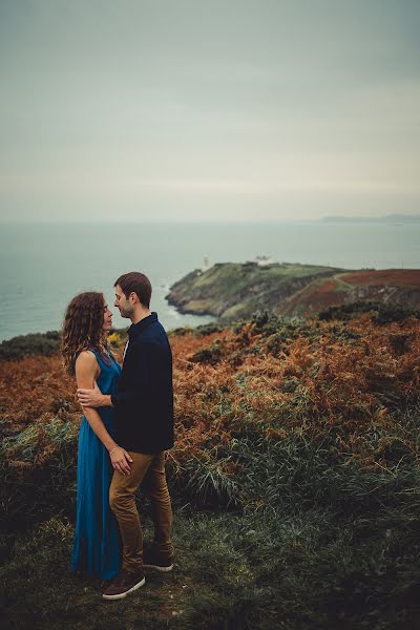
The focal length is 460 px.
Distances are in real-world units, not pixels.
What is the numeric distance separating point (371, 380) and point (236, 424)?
90.4 inches

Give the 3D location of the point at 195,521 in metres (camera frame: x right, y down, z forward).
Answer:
(-0.17, 2.43, 5.37)

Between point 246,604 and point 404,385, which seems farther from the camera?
point 404,385

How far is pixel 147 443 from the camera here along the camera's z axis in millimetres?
4082

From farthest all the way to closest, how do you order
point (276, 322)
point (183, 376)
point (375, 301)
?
1. point (375, 301)
2. point (276, 322)
3. point (183, 376)

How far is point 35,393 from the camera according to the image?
877 cm

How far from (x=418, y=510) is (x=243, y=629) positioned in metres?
2.08

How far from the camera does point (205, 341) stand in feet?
42.8

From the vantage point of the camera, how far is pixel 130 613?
13.0ft

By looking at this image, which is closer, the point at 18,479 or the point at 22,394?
the point at 18,479

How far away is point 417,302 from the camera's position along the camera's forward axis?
31141mm

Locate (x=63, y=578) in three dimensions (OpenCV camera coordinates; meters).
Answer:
(-1.42, 2.55, 4.41)

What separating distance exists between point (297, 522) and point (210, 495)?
116cm

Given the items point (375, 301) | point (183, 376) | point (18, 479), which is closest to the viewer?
point (18, 479)

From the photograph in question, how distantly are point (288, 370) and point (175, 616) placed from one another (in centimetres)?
482

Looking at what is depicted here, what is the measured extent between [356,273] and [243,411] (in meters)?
50.6

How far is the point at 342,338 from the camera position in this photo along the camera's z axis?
973 centimetres

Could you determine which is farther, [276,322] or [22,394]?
[276,322]

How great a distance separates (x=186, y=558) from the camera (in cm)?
472

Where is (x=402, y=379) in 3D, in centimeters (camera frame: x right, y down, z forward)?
(310, 104, 732)

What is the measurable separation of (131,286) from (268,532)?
307 cm

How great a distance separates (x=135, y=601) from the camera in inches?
162

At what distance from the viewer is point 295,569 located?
169 inches
